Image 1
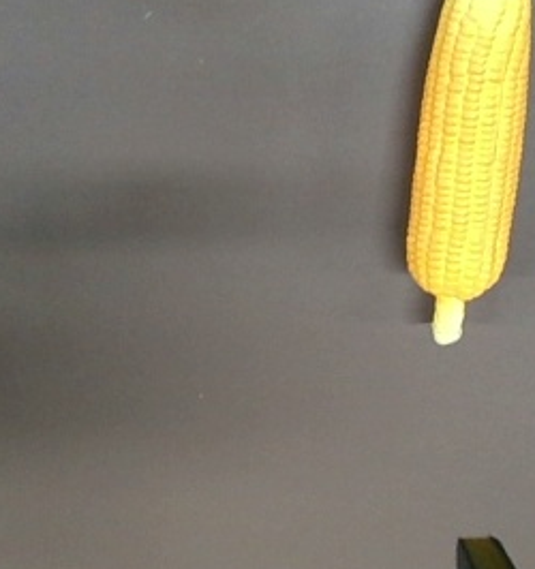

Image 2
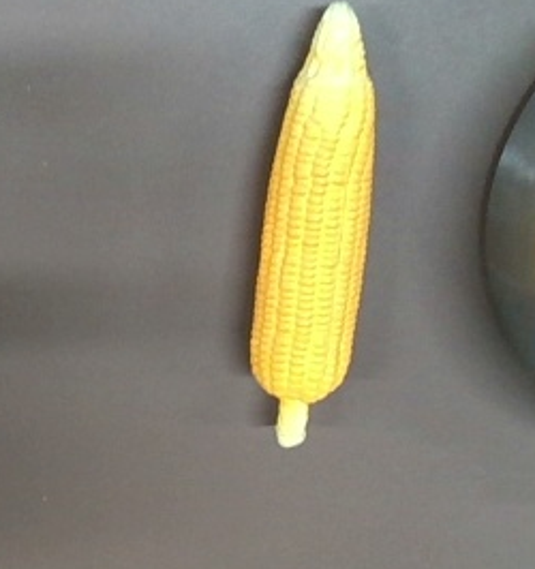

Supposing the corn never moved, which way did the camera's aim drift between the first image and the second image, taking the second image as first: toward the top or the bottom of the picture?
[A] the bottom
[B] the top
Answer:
[A]
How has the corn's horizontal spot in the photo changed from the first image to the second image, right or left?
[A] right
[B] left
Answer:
[B]
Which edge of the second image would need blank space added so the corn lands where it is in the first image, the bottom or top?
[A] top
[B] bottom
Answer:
[B]
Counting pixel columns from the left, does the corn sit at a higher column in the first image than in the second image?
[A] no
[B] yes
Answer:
[B]
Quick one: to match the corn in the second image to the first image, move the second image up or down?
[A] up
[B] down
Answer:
[A]
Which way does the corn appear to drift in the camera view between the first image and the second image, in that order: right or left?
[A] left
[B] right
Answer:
[A]
